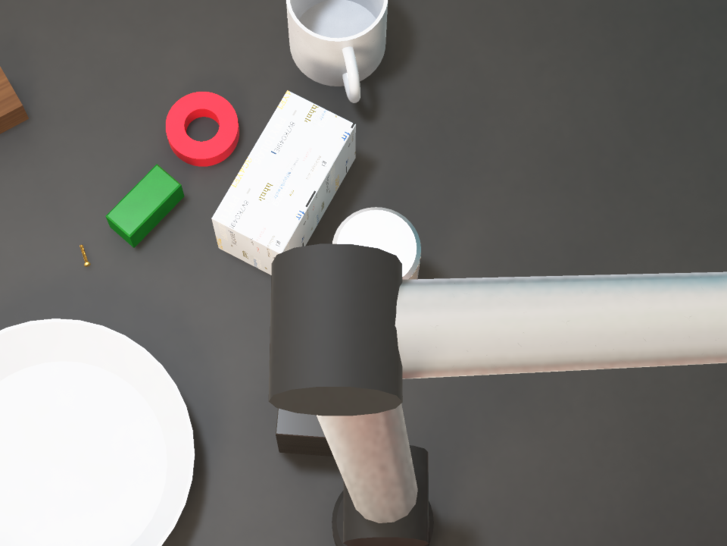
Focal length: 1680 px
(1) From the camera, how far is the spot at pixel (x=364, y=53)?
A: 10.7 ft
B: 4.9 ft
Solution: B
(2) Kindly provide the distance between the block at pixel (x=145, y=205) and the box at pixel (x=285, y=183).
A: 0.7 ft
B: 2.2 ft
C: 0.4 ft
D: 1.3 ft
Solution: C
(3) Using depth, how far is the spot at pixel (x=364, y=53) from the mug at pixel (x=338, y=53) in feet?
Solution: 0.1 ft
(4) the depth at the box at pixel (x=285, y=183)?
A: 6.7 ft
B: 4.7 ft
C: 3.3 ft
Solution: B
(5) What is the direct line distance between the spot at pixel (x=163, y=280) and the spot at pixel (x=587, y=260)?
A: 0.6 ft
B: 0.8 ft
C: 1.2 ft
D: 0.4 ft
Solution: C
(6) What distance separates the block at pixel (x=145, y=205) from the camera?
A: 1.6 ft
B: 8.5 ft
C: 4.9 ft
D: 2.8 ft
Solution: C
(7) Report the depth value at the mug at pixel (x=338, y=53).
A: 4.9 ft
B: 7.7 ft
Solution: A
